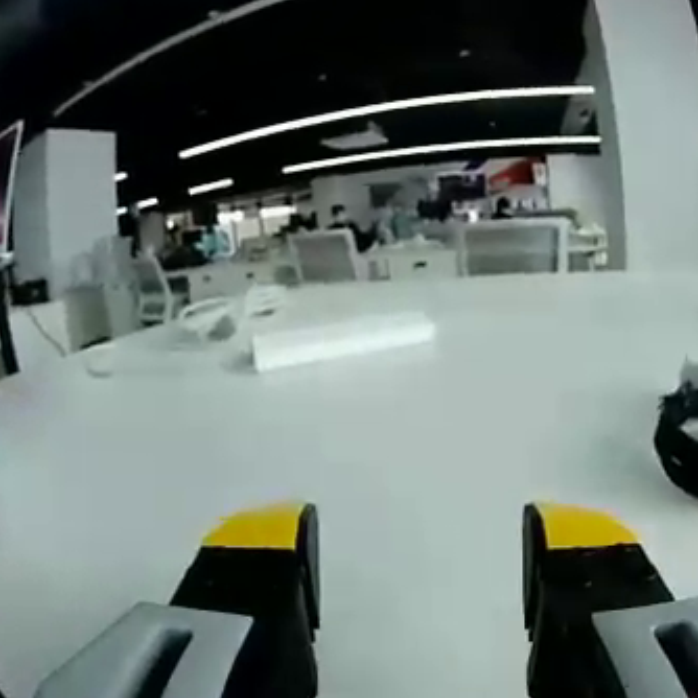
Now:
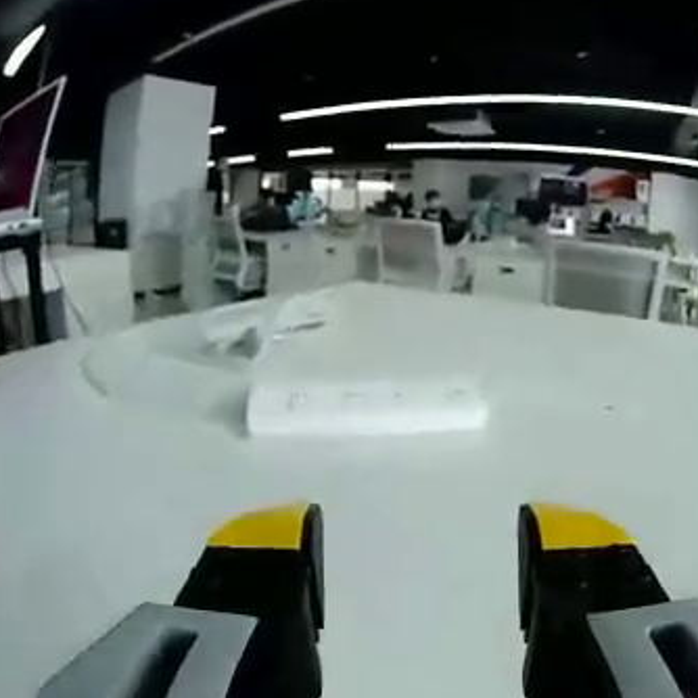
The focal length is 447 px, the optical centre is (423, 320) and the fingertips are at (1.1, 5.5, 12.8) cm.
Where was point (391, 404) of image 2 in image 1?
[363, 331]
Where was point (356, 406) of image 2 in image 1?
[342, 331]
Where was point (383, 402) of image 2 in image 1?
[357, 331]
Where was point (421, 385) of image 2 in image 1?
[382, 318]
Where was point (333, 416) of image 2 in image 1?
[319, 346]
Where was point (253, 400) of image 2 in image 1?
[255, 344]
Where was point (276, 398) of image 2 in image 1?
[271, 341]
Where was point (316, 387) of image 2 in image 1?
[301, 331]
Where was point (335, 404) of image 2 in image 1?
[320, 337]
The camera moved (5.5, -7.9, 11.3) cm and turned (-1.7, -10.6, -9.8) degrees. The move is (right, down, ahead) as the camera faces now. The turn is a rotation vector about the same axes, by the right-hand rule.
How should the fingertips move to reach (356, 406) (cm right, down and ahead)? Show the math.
Match in image 1: (342, 331)
Lens distortion: small
Corrected for the turn = (342, 331) rotated by (1.7, 10.6, 9.8) degrees = (426, 311)
Parallax in y = 311 - 406 = -95 px
Pixels from centre = 311 - 320 = -9 px
Depth = (focal length * move down - pixels from centre * move ahead) / parallax = (447 * (-7.9) - (-9) * 11.3) / (-95) = (-3531.3 - (-101.7)) / (-95) = -3429.6 / (-95) = 36.1 cm
Right of the camera: about -5.5 cm
Down from the camera: about 7.1 cm
Offset = (right, down, depth) - fingertips = (-5.5, 7.1, 36.1) - (1.1, 5.5, 12.8) = (-6.6, 1.6, 23.3) cm
Would the fingertips close on that exact spot? no
